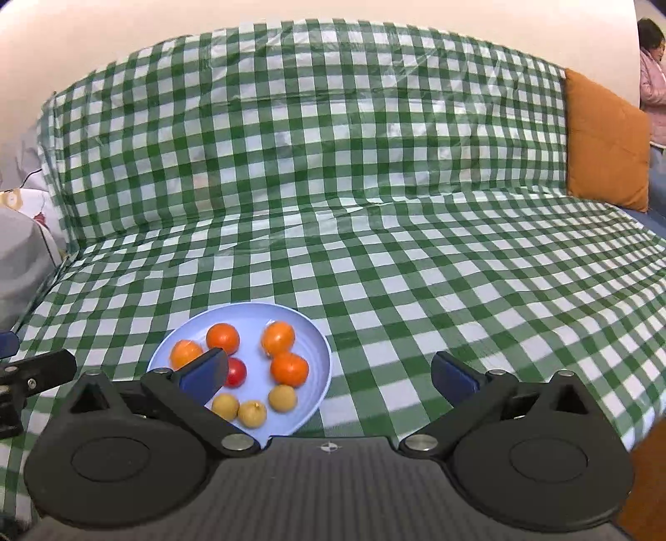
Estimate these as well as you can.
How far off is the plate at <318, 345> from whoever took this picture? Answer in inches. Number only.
12.9
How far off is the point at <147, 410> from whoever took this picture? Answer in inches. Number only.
2.9
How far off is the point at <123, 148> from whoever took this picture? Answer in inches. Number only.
20.4
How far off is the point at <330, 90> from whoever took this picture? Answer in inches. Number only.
22.9
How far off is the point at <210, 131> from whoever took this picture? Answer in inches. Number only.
22.1
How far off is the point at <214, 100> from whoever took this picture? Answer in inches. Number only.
21.0
